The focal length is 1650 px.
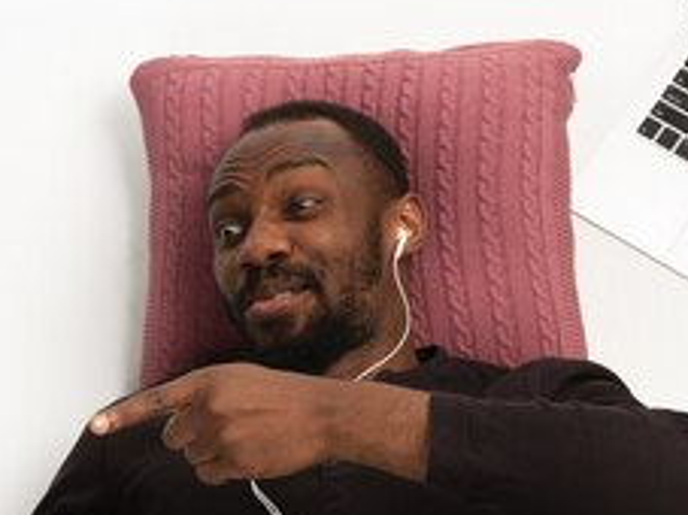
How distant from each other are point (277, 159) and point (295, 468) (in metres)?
0.44

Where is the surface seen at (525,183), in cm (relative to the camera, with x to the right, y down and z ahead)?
(21, -8, 190)

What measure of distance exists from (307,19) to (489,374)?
2.12ft

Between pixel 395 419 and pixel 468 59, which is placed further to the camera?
pixel 468 59

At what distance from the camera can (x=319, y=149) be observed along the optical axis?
177cm

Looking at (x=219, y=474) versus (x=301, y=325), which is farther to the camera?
(x=301, y=325)

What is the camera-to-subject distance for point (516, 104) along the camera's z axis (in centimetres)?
191

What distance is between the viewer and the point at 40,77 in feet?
7.13

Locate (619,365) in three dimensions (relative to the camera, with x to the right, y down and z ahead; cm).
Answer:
(33, 13, 196)

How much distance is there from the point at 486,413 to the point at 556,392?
0.22 metres

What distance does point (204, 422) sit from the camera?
1.41m

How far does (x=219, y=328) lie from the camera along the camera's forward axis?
1902 millimetres

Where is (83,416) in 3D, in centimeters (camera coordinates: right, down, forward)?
(-31, 19, 196)

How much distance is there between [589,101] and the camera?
6.92 ft

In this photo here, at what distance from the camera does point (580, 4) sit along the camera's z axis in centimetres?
218

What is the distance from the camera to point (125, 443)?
1732mm

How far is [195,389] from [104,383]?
0.59 meters

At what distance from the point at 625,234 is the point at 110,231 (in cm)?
64

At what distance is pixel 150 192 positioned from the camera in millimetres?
2036

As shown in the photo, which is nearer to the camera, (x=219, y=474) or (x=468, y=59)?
(x=219, y=474)

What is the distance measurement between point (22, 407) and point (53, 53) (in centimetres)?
50
